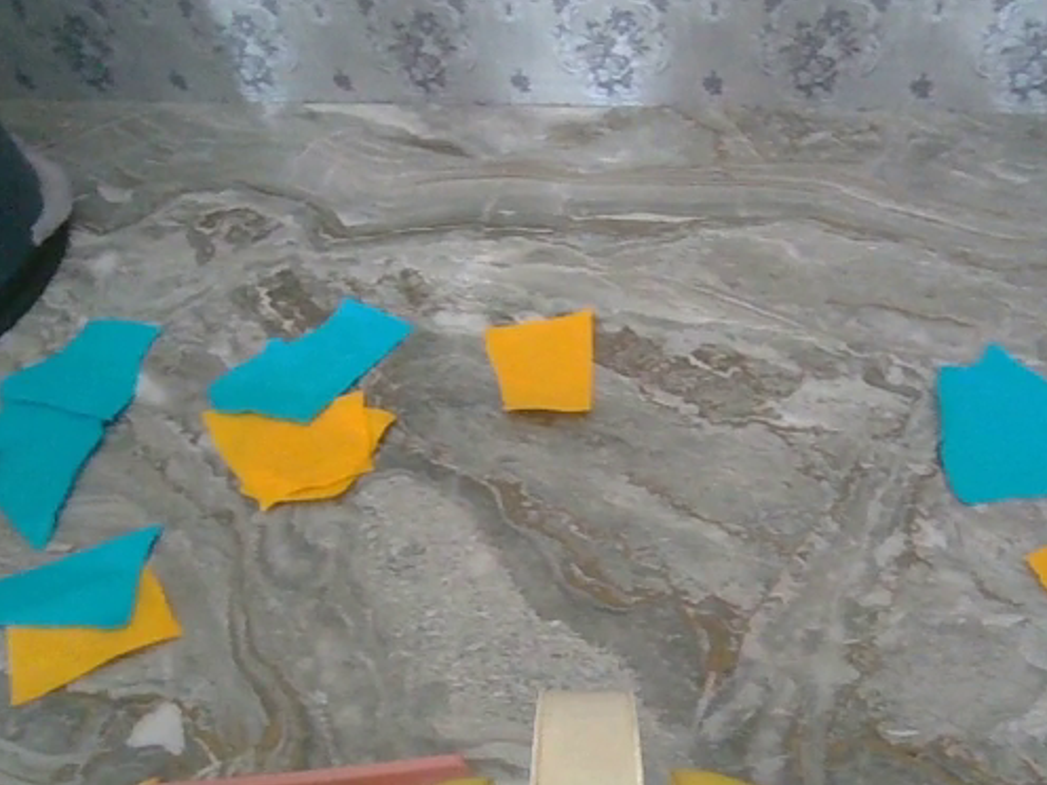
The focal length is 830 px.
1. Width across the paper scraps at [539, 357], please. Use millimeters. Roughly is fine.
Something like 48 mm.
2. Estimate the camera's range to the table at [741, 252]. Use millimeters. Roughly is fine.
About 412 mm from the camera.
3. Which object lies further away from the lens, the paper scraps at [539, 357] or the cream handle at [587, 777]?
The paper scraps is the farther one.
